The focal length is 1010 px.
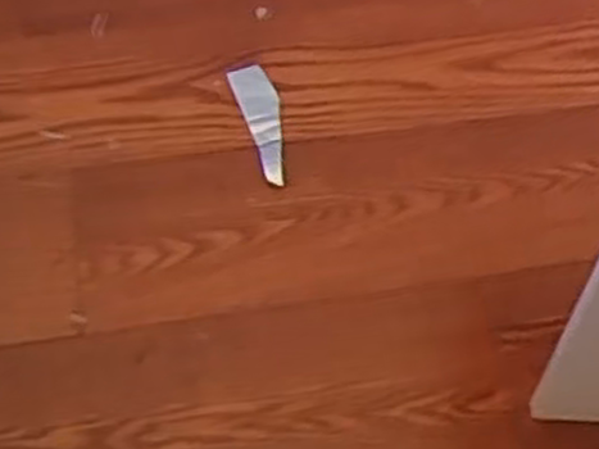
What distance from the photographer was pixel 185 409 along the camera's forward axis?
2.348 ft

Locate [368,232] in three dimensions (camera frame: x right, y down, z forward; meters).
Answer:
(0.054, 0.006, 0.789)

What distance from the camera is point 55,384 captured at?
28.55 inches

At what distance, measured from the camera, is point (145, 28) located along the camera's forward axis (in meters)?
0.889

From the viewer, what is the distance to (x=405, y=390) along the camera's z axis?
2.374ft

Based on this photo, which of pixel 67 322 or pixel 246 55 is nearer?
pixel 67 322

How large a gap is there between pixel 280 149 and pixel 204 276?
0.130 metres

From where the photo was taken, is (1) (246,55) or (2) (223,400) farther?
(1) (246,55)

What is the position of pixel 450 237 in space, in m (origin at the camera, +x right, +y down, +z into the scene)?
(0.118, 0.011, 0.786)

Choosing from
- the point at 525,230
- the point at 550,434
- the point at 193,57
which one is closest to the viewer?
the point at 550,434

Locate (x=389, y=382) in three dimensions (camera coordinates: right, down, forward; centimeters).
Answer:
(6.5, 11.3, 72.6)

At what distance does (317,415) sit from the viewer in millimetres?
713

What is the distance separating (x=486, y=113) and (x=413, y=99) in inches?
2.50

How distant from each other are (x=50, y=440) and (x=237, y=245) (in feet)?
0.634

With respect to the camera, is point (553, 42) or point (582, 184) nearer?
point (582, 184)

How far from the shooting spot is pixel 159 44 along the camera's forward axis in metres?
0.879

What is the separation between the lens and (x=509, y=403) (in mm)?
719

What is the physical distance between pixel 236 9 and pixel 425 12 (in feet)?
0.559

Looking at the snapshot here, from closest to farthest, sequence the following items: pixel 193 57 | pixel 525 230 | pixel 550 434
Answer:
pixel 550 434 → pixel 525 230 → pixel 193 57

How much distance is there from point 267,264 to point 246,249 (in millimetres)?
21

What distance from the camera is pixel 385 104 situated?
850mm

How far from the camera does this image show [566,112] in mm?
846

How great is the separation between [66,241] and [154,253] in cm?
6.9
